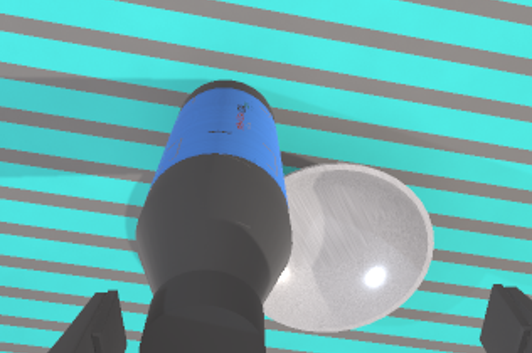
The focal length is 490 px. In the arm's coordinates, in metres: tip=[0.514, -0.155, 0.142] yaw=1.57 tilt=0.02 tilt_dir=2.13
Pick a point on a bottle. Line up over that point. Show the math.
Bottle: at (212, 242)
Going straight down, the gripper lands at: (273, 112)
Offset right in the image ≈ -0.023 m
Offset up in the image ≈ 0.008 m (measured in the arm's xy plane; from this camera angle, the point appears below the landing spot)
Image right, in the arm's axes = (cos(yaw), sin(yaw)) = (cos(1.57), sin(1.57)) = (0.001, 1.000)
Image up, in the arm's axes = (-sin(yaw), cos(yaw)) = (-1.000, 0.001)
Move = offset right × image right + offset up × image up = -0.023 × (0.001, 1.000) + 0.008 × (-1.000, 0.001) = (-0.008, -0.023) m
Target = tip + move = (0.514, -0.155) + (-0.008, -0.023) = (0.506, -0.178) m
Length of the move = √((-0.008)² + (-0.023)²) = 0.024 m
Lined up before the move (within 0.02 m)? 0.024 ≥ 0.02, so no
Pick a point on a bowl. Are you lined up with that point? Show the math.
Bowl: at (349, 247)
Going straight down, the gripper lands at: (273, 112)
Offset right in the image ≈ 0.043 m
Offset up in the image ≈ -0.082 m
Image right, in the arm's axes = (cos(yaw), sin(yaw)) = (cos(1.57), sin(1.57)) = (0.001, 1.000)
Image up, in the arm's axes = (-sin(yaw), cos(yaw)) = (-1.000, 0.001)
Move = offset right × image right + offset up × image up = 0.043 × (0.001, 1.000) + (-0.082) × (-1.000, 0.001) = (0.082, 0.043) m
Target = tip + move = (0.514, -0.155) + (0.082, 0.043) = (0.596, -0.112) m
Length of the move = √(0.082² + 0.043²) = 0.093 m
Lined up (within 0.02 m)? 0.093 ≥ 0.02, so no
